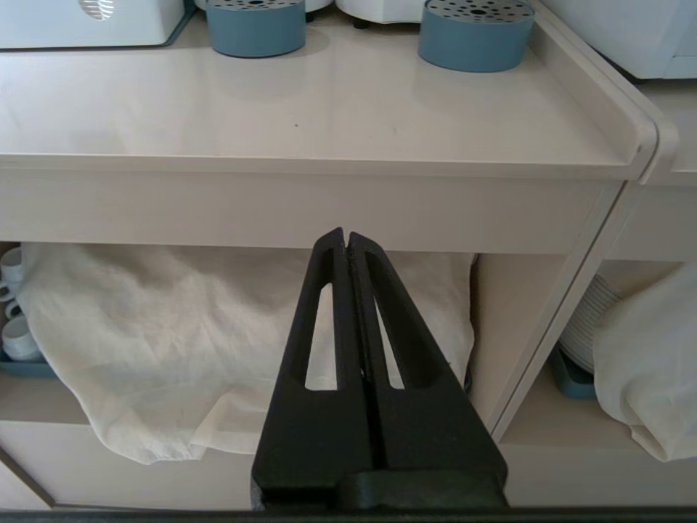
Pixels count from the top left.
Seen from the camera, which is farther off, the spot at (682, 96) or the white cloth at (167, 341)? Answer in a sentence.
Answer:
The white cloth at (167, 341) sits farther back.
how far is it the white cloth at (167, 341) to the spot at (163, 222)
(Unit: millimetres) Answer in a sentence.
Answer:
I get 325 mm.
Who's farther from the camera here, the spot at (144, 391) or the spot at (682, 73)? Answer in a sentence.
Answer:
I think the spot at (144, 391).
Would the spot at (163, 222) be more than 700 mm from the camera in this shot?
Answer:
No.
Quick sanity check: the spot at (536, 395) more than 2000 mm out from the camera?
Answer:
No.
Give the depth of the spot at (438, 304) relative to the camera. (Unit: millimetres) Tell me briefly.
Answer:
Approximately 705 mm.
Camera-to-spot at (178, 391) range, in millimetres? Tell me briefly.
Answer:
Maybe 739 mm.
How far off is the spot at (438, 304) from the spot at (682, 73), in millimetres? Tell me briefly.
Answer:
roughly 377 mm
